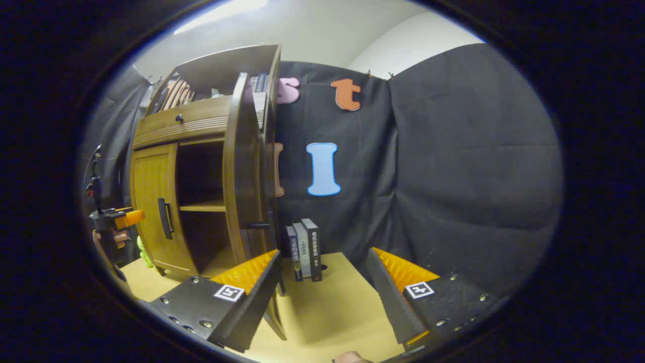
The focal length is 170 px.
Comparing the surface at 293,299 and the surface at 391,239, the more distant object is the surface at 391,239.
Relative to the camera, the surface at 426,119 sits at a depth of 70.0 cm.
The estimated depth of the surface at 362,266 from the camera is 89.0 cm.
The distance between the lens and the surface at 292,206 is 80.0 cm.
